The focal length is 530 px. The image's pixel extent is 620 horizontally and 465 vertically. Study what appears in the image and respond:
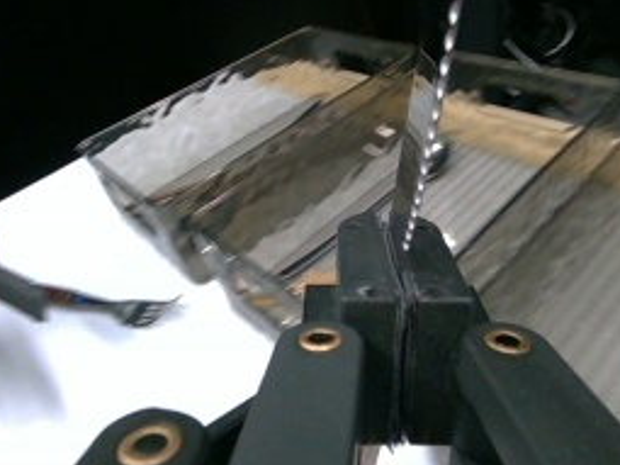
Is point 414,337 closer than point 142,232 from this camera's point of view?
Yes

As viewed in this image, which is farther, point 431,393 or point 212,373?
point 212,373

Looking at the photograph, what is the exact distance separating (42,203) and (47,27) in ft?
1.99

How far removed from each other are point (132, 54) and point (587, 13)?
1395 millimetres

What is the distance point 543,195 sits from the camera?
285 mm

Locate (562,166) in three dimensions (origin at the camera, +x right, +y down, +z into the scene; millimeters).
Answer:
(144, -37, 294)

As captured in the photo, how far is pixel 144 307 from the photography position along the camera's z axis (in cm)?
38.8

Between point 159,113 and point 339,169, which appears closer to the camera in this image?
point 339,169

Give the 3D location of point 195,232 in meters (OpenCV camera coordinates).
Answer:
(-0.068, 0.000, 0.318)

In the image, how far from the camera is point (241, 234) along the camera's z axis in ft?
1.28

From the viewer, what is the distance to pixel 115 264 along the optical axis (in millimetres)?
440

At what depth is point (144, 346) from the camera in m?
0.36

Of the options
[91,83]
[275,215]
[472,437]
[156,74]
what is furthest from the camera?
[156,74]

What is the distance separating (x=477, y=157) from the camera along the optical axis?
1.423ft

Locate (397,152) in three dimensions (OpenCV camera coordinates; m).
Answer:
(0.077, -0.070, 0.457)

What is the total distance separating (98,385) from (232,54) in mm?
1042

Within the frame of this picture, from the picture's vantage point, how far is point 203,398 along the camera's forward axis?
320 mm

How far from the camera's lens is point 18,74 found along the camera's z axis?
38.91 inches

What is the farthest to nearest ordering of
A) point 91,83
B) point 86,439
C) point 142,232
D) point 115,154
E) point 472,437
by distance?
1. point 91,83
2. point 115,154
3. point 142,232
4. point 86,439
5. point 472,437

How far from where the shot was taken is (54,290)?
0.41 meters

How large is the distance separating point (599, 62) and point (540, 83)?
60.43 inches

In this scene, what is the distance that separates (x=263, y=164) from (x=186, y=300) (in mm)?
113

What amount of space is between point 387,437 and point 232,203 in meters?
0.30
